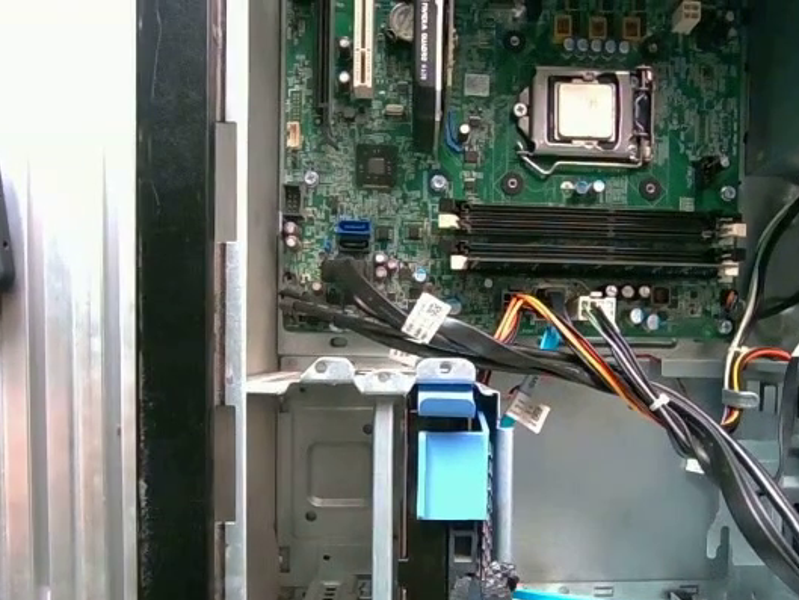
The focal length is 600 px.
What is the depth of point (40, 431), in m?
0.319
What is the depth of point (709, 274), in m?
0.316
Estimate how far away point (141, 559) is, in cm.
15.4
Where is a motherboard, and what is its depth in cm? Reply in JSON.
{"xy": [485, 150], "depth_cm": 31.2}
